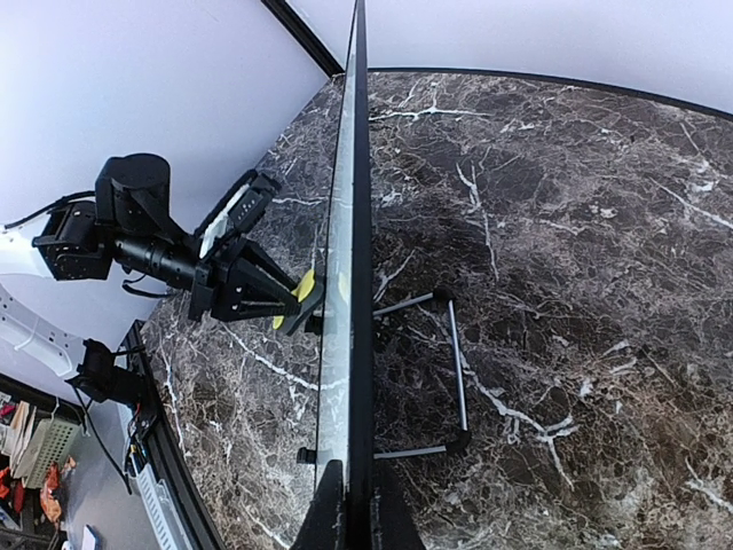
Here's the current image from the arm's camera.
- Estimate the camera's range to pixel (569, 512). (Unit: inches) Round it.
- 9 inches.
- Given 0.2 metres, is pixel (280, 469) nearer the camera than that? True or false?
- False.
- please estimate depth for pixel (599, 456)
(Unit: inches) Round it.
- 9 inches.
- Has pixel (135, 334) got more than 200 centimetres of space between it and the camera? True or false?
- False.
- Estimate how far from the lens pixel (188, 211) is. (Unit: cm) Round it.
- 77 centimetres.
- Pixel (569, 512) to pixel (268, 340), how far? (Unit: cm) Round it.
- 39 centimetres.
